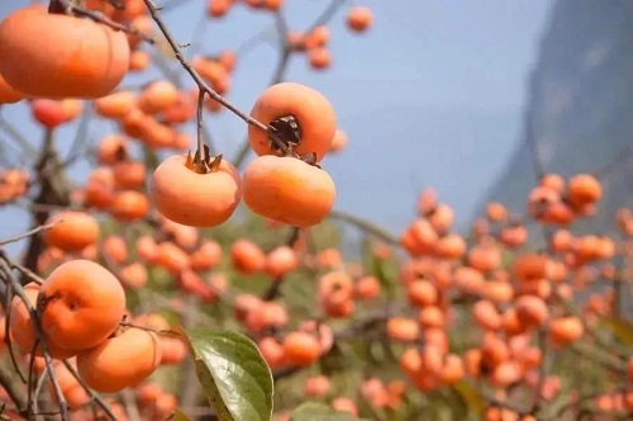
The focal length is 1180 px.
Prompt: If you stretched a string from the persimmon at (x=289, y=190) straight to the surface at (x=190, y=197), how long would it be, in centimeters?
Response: ~6.9 cm

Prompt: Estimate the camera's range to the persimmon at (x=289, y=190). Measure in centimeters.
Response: ~80.6 cm

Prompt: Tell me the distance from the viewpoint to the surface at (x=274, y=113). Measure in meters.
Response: ~0.829 m

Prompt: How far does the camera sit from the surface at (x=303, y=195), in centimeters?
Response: ~80.9 cm

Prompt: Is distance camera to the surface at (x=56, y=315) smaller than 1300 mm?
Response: yes

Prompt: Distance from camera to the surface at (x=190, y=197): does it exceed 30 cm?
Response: yes

